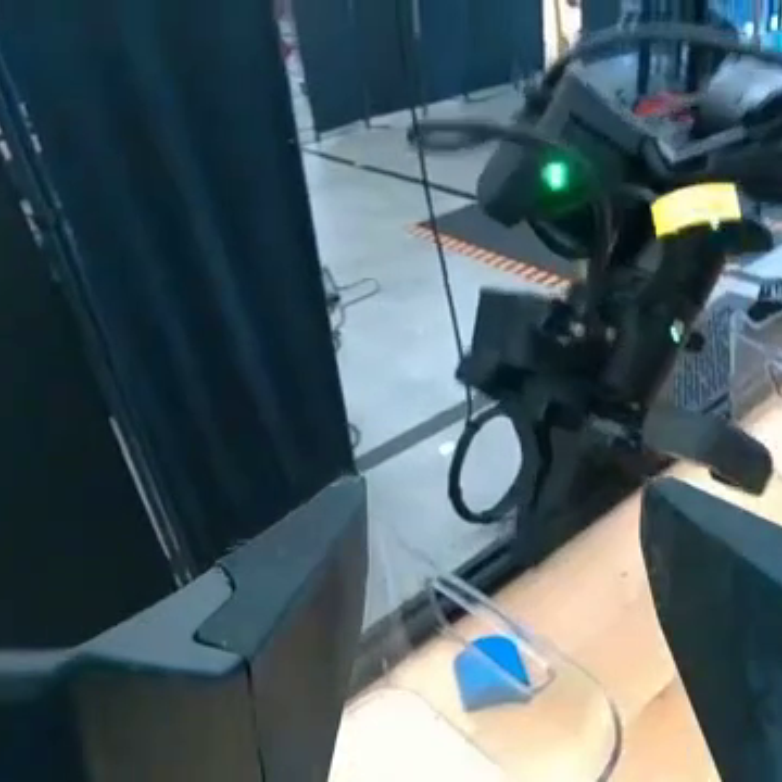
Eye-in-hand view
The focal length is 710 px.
Find the true width of the small blue block. Report lengths in millimeters. -> approx. 38 mm
